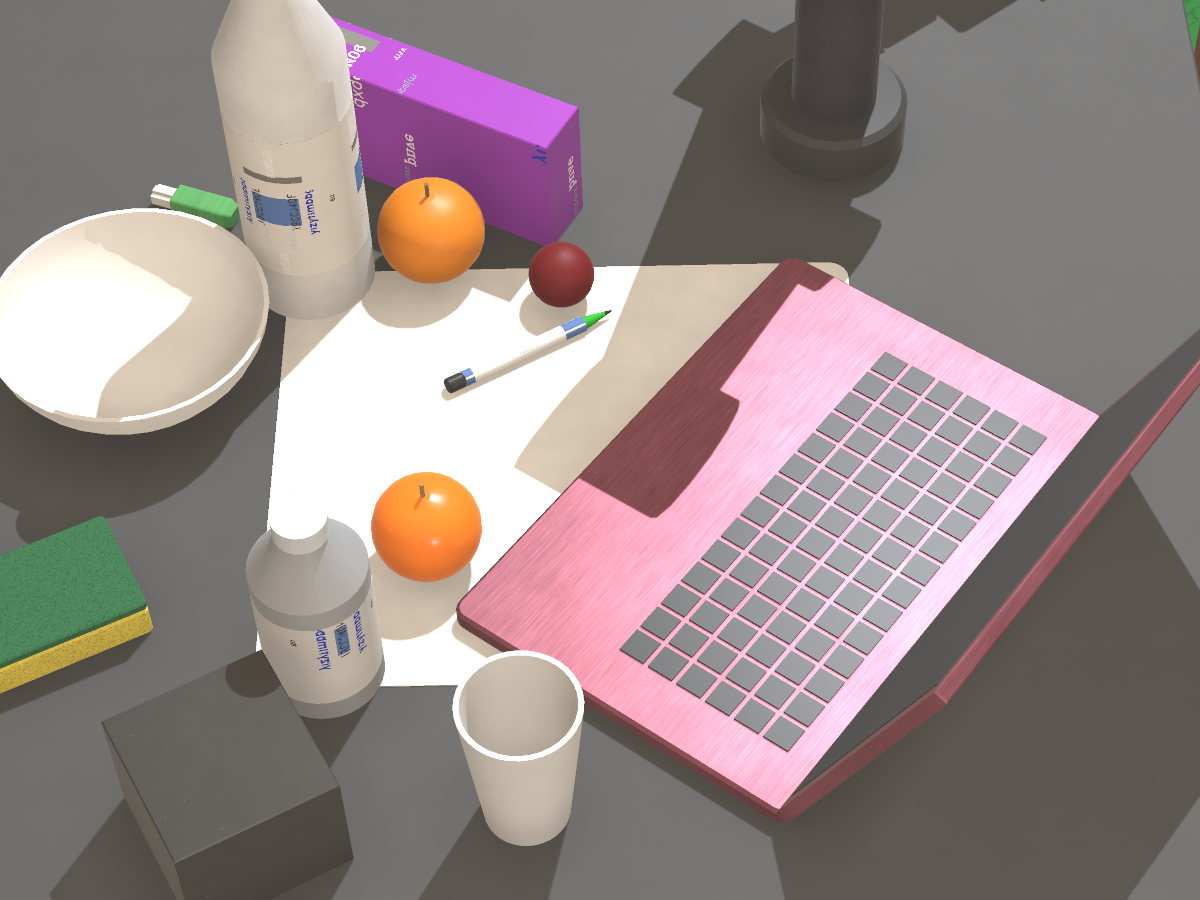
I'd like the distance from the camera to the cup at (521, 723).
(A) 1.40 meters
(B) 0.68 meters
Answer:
(A) 1.40 meters
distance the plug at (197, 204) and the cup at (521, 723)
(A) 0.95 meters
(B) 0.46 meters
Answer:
(B) 0.46 meters
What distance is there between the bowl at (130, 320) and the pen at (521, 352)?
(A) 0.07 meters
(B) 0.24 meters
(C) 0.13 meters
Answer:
(B) 0.24 meters
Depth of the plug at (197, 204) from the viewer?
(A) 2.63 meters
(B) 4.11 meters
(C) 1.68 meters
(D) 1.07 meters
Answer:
(C) 1.68 meters
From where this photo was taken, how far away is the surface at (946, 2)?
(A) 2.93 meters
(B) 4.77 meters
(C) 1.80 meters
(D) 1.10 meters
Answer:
(C) 1.80 meters
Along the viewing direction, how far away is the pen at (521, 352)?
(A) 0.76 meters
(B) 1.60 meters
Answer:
(B) 1.60 meters
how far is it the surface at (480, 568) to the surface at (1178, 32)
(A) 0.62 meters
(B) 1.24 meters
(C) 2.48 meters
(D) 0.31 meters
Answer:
(A) 0.62 meters
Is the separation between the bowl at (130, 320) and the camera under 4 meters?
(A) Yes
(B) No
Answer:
(A) Yes
